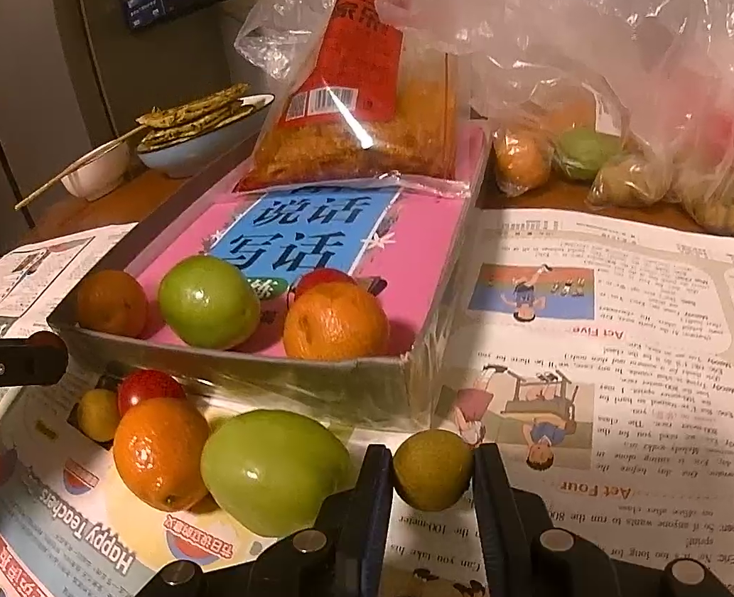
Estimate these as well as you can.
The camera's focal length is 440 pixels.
Is the separation between point x=570, y=291 and the camera under 44 centimetres? Write 1 for yes and 0 for no. 1
Does point x=429, y=549 appear deeper in the image than point x=698, y=84? Write 1 for yes and 0 for no. 0
depth of point x=635, y=159
Use centimeters. Number only. 24.6
I'd like to know which is nearer the camera: point x=271, y=558 or point x=605, y=495. point x=271, y=558
What's the camera depth reading for point x=354, y=252? Use centimeters. Number only. 24.4
distance point x=271, y=558 and point x=570, y=291
Use centimeters. Number only. 18.5
